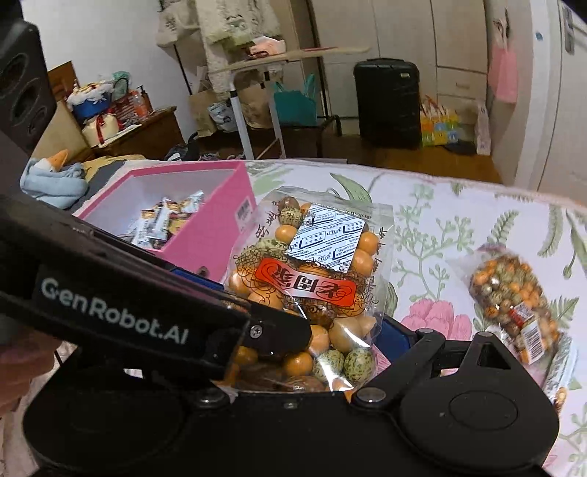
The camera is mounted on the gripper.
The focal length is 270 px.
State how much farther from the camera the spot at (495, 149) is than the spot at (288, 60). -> 395 mm more distance.
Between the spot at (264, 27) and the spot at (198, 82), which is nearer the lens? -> The spot at (264, 27).
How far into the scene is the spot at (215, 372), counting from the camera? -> The camera is 67 mm from the spot at (215, 372).
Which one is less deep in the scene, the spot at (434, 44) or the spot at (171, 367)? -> Pretty sure it's the spot at (171, 367).
